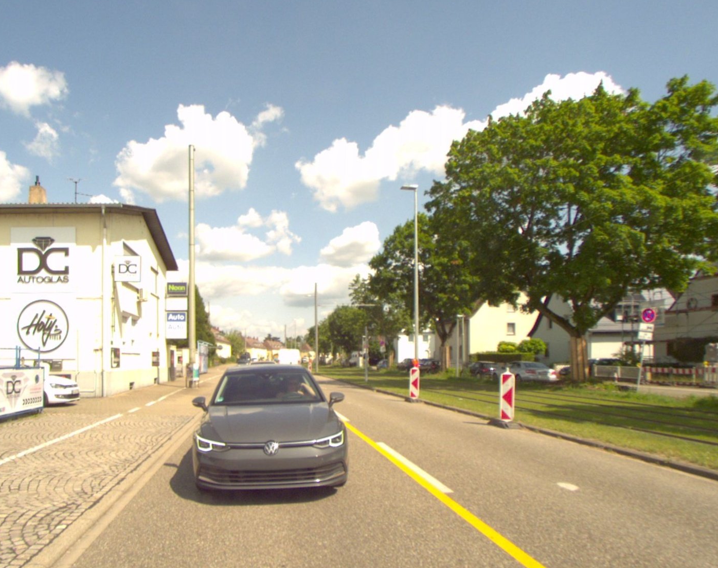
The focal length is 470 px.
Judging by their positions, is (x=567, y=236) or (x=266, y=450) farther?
(x=567, y=236)

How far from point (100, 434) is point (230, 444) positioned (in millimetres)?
6025

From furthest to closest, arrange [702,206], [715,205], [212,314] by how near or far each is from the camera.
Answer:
[212,314], [715,205], [702,206]

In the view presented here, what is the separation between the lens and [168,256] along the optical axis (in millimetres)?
26196

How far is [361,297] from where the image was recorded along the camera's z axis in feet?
181

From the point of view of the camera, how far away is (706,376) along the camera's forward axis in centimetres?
2803

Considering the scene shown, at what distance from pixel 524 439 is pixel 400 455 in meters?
3.90

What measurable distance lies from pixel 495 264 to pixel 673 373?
12.8 metres

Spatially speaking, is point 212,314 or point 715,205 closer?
point 715,205

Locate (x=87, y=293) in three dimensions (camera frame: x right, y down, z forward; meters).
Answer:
(-10.31, 0.22, 16.23)

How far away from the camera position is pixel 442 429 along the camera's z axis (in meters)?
10.9

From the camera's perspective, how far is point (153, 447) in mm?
7771

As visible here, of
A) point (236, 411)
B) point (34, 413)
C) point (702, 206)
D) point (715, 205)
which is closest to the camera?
point (236, 411)

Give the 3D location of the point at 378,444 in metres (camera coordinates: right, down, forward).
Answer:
(0.30, 2.96, 8.60)

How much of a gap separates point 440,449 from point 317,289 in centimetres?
4556

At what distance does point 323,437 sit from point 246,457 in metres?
0.88

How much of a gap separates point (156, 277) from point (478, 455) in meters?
21.6

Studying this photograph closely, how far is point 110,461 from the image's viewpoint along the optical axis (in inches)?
255

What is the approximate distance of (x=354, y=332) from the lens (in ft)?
263

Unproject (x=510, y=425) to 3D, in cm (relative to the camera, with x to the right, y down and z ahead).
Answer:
(320, 313, 1085)

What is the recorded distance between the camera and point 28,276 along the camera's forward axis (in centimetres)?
1579

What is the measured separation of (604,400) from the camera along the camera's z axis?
64.1 ft

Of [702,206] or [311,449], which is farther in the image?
[702,206]
